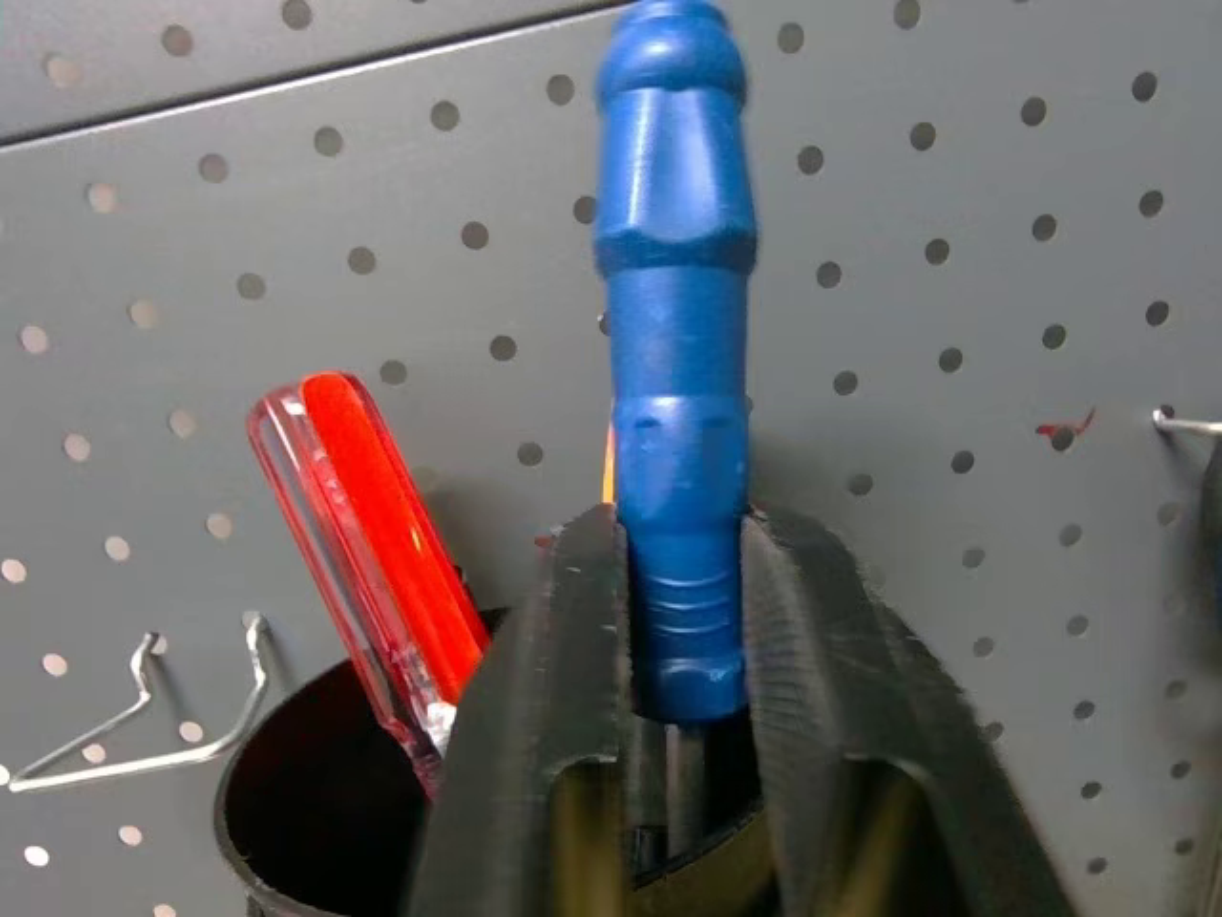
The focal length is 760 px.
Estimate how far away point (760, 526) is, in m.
0.085
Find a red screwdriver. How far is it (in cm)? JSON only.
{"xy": [373, 514], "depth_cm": 14.3}
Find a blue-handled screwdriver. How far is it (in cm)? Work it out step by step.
Pixel: (671, 381)
Edge pixels: (611, 362), (745, 362)
Apparent size = 745 - 611 = 134 px
Real size ≈ 1.6 cm
Distance from the camera = focal length · real size / apparent size = 760 · 1.6 / 134 = 9.1 cm
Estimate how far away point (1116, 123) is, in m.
0.190
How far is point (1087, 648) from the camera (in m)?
0.230
